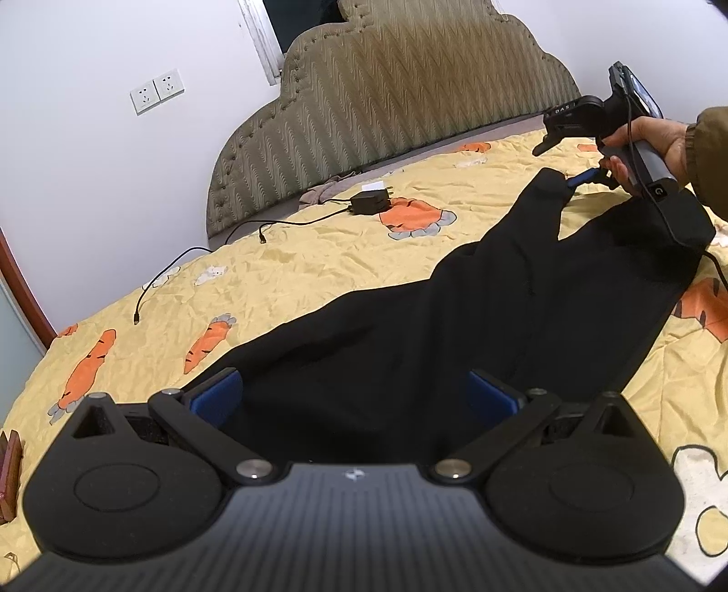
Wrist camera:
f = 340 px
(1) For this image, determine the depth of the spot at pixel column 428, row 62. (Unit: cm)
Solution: 110.8 cm.
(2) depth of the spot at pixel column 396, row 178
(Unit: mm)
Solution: 737 mm.
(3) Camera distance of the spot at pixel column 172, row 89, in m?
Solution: 0.848 m.
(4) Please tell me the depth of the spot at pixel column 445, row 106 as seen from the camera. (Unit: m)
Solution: 1.204 m.
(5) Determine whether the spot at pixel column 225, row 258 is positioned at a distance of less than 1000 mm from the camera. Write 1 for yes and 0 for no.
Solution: 1
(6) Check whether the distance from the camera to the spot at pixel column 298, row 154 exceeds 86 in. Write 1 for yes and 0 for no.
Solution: 0
